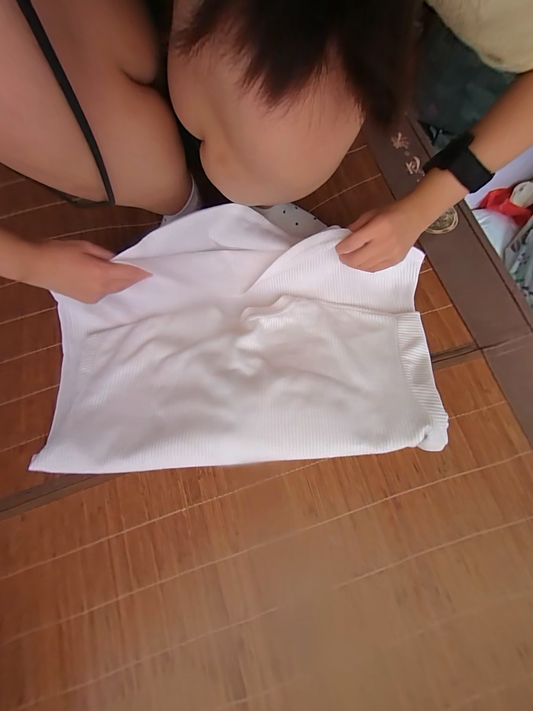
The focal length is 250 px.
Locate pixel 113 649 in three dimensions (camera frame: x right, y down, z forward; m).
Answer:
(-0.191, 0.367, 0.314)

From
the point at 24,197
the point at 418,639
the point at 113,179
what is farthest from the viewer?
the point at 24,197

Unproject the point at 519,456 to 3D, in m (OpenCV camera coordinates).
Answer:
(0.353, 0.141, 0.351)

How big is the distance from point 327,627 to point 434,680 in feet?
0.453

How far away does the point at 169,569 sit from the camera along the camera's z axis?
328 mm

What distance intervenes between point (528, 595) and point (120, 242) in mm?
839

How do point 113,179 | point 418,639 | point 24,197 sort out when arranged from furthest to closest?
point 24,197
point 418,639
point 113,179

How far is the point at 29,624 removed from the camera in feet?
1.039

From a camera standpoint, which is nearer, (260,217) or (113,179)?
(113,179)

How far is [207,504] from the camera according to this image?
1.113 ft

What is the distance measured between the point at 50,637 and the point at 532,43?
78.2cm

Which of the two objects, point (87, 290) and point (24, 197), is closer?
point (87, 290)

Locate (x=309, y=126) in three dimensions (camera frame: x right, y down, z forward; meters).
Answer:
(0.025, -0.133, 0.147)

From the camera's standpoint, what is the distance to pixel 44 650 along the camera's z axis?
31.4cm

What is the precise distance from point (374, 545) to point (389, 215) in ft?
1.396

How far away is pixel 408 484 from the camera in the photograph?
0.351 metres

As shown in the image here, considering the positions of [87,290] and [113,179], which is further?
[87,290]

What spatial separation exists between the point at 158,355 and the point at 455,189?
18.09 inches

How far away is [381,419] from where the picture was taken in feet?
1.134

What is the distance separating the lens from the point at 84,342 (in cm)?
41.0

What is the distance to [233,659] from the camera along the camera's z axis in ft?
1.001

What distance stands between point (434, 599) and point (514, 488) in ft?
0.589

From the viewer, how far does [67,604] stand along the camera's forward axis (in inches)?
12.68
